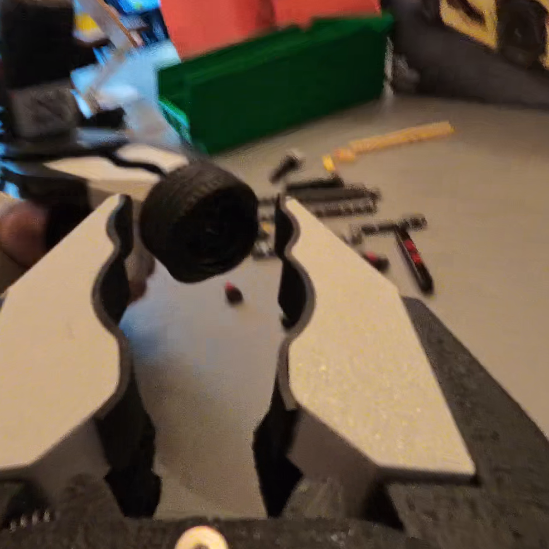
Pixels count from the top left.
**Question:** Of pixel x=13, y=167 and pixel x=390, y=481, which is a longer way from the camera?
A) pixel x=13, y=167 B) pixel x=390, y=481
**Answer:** A)

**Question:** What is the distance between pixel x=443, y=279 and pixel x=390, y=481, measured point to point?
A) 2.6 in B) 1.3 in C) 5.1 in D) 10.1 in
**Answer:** D)

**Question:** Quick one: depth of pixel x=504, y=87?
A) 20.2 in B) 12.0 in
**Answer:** A)

